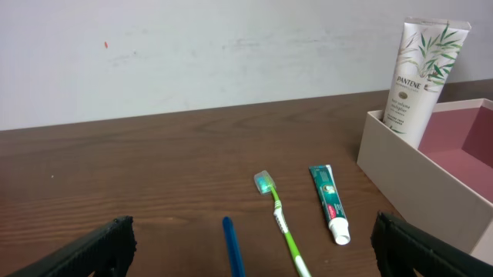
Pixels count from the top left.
I need the small toothpaste tube near x=320, y=171 at the white Pantene tube near x=434, y=37. Do I move it left or right in the picture?
right
Looking through the camera, how would the green toothbrush near x=264, y=181 have to move, left/right, up/down and forward/back, to end up at the small toothpaste tube near x=320, y=171? (in centimeters)
right: 8 cm / up: 1 cm / forward: 0 cm
Please state whether the white Pantene tube near x=434, y=37 is down or up from the green toothbrush near x=264, y=181 in the image frame.
up
